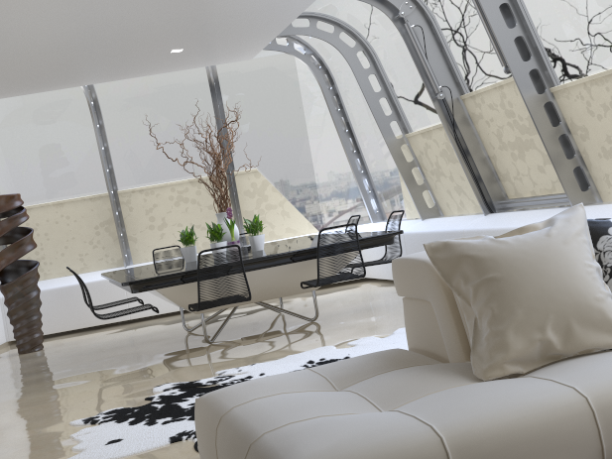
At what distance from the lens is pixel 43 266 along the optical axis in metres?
11.8

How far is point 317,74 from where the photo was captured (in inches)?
442

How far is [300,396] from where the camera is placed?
3052mm

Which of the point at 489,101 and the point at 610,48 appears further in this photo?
the point at 489,101

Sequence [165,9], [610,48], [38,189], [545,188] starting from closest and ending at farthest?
[610,48] → [165,9] → [545,188] → [38,189]

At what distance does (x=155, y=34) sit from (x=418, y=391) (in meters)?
5.91

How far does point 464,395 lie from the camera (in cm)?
264

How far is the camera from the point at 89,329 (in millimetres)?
11690

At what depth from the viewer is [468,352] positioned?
10.5ft

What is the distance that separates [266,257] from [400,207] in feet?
14.1

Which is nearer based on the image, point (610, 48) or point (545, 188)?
point (610, 48)

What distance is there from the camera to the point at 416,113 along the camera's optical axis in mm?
9713

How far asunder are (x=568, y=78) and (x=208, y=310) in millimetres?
3747

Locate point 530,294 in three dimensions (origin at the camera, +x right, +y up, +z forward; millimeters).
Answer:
(736, -214, 2879)

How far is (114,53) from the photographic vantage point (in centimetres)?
856

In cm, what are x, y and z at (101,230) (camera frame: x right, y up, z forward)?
(-270, -1, 1176)

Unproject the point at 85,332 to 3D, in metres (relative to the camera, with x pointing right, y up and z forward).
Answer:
(-2.79, -1.30, 11.40)

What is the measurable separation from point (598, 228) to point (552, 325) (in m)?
0.51

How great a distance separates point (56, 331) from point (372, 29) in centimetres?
558

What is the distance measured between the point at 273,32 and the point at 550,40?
299 centimetres

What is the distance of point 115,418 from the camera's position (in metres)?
5.62

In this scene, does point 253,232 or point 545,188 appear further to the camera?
point 253,232

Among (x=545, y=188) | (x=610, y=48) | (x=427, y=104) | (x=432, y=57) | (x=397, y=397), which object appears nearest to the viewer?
(x=397, y=397)
